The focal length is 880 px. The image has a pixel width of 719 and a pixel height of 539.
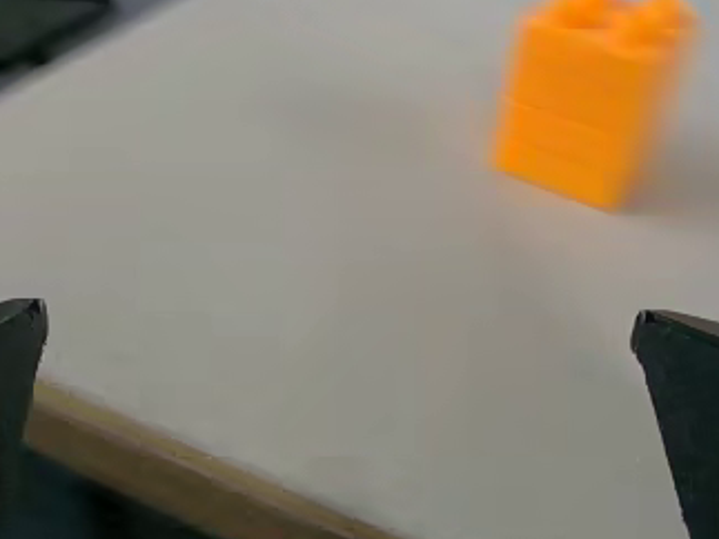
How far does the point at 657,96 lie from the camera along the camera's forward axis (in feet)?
0.755

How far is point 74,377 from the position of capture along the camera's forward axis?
0.193 m

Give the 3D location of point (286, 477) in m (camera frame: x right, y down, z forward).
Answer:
(-0.015, 0.042, 0.174)

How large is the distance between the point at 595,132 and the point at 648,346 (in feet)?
0.474

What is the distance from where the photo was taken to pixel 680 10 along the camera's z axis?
233 mm

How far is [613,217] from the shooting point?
9.81 inches

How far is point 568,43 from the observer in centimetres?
22.9

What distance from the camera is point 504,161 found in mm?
262

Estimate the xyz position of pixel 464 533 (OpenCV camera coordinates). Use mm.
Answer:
(19, 49, 165)

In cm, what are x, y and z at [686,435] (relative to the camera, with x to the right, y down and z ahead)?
(3.4, 1.7, 9.4)

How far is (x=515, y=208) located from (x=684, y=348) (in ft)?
0.513

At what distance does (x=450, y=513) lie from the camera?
16.8 cm

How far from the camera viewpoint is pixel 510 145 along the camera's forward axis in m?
0.257

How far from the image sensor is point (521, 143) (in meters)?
0.254
